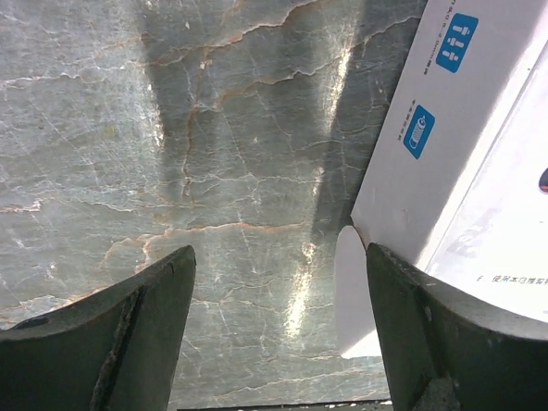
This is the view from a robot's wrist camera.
Which of the spot at (x=250, y=408) and the spot at (x=336, y=94) is at the front, depth-wise? Answer: the spot at (x=336, y=94)
Which is the closer of the two, the spot at (x=278, y=243) or the spot at (x=535, y=327)? Answer: the spot at (x=535, y=327)
what is distance between the spot at (x=278, y=243) and the spot at (x=336, y=94)
(Unit: cm) Answer: around 8.3 cm
distance camera the spot at (x=315, y=210)
(Unit: cm) Answer: around 18.3 cm
Q: distance between the spot at (x=315, y=210) and the spot at (x=250, y=408)? (Unit: cm) Answer: around 19.6 cm
Please compute the straight-line distance between the spot at (x=11, y=248) and the spot at (x=269, y=36). (Unit: cm) Answer: around 15.9 cm
Distance from camera: which is greater, the spot at (x=269, y=36) or the spot at (x=11, y=248)? Answer: the spot at (x=11, y=248)
